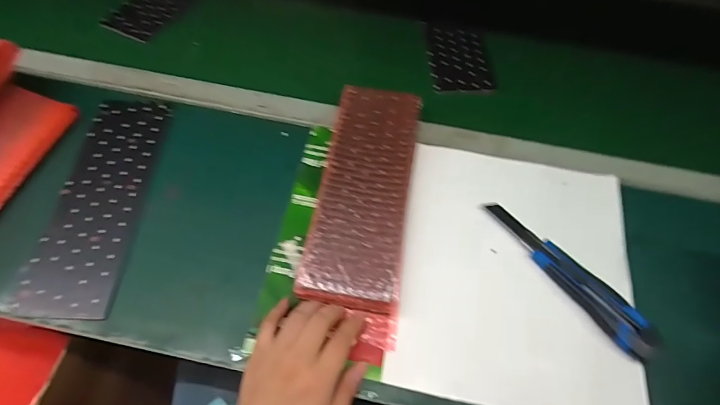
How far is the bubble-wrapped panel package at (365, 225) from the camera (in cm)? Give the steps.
Endpoints: (382, 90), (351, 360)
True size ≈ 31.0 cm
Apparent size = √((382 - 351)² + (360 - 90)²) = 272 px
Focal length ≈ 400 px
Depth = focal length · true size / apparent size = 400 · 31.0 / 272 = 45.6 cm
